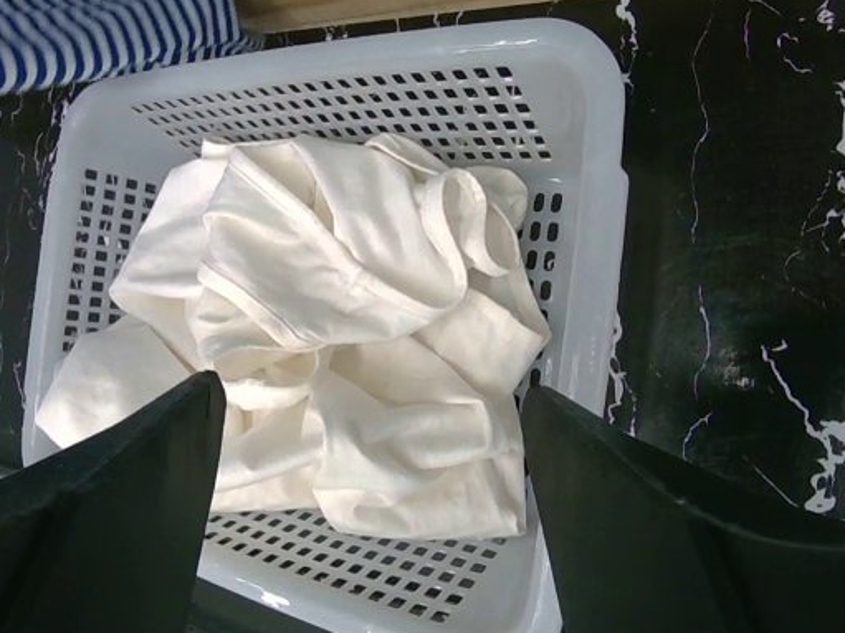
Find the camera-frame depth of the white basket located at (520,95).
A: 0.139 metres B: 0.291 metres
B: 0.291 metres
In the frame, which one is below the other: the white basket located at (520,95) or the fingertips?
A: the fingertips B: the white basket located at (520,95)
A: the fingertips
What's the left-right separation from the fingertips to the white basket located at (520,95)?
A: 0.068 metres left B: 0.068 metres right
B: 0.068 metres right
